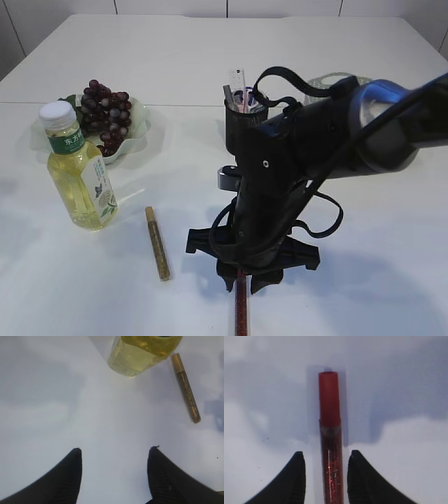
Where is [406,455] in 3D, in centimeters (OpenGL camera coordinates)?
(4.8, -2.4, -14.6)

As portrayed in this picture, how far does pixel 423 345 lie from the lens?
0.394 feet

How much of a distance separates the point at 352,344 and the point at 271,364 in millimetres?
52

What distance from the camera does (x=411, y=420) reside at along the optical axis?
0.448ft

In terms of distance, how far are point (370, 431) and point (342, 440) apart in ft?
0.065

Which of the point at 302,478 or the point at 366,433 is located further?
the point at 366,433

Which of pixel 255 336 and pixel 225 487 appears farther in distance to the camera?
pixel 225 487

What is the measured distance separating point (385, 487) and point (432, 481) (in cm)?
8.6

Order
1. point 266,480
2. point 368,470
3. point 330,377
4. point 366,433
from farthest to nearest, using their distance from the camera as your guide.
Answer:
point 266,480, point 366,433, point 330,377, point 368,470

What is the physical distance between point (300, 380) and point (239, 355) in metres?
0.043

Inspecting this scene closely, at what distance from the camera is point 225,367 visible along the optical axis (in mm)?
136

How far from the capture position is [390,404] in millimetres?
134

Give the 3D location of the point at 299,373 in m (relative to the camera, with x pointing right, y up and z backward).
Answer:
(-0.023, 0.030, -0.133)

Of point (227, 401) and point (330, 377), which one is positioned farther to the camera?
point (227, 401)

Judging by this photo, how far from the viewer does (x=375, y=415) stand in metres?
0.138

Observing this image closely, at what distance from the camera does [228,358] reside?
134mm

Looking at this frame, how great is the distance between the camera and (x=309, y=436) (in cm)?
14.8

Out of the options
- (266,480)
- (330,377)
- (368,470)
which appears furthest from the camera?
(266,480)

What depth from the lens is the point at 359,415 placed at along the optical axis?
5.48 inches

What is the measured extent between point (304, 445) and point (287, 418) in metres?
0.023

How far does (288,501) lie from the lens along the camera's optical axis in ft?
0.247

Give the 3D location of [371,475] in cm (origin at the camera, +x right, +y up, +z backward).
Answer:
(1.5, -2.3, -9.0)

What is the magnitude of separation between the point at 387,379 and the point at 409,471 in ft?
0.218
